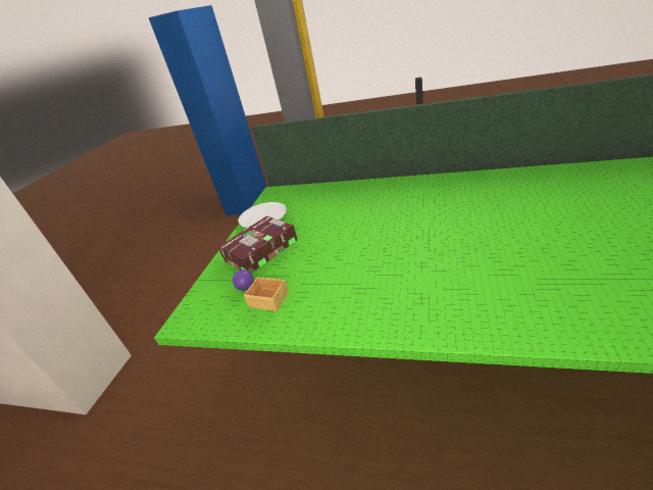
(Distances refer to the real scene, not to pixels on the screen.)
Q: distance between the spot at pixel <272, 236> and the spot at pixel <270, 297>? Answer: approximately 21.9 centimeters
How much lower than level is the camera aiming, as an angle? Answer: approximately 34°
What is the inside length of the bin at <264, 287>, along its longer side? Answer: approximately 7.7 centimeters
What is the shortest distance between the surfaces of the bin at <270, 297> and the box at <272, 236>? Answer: approximately 8.5 centimeters
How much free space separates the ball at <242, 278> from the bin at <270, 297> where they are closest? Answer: approximately 1.9 centimeters
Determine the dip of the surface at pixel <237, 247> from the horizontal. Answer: approximately 0°
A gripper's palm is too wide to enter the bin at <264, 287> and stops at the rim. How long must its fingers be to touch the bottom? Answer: approximately 3.9 centimeters
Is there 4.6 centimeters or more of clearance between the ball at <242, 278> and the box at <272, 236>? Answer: no
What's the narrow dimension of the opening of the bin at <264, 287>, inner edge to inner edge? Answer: approximately 6.5 centimeters
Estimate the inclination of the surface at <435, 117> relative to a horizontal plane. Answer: approximately 90°
